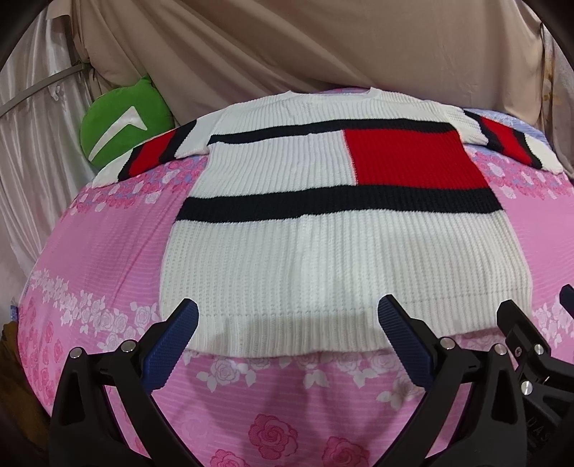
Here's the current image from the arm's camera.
As seen in the photo, which lies farther from the camera: the surface at <443, 289> or the surface at <202, 218>?
A) the surface at <202, 218> B) the surface at <443, 289>
Answer: A
Can you see whether the surface at <365, 132> or the surface at <384, 82> is farther from the camera?
A) the surface at <365, 132> B) the surface at <384, 82>
Answer: B
Which sits further from the lens, the surface at <221, 417> or the surface at <210, 363>?
A) the surface at <210, 363> B) the surface at <221, 417>
Answer: A
How far is it from the surface at <221, 417> over to the surface at <202, 218>?
A) 21.0 centimeters B) 42.8 centimeters
Answer: A
How far is the surface at <278, 309> from me, looking through this camera?
A) 17.5 centimeters B) 109.3 centimeters C) 32.2 centimeters D) 59.3 centimeters
Answer: A
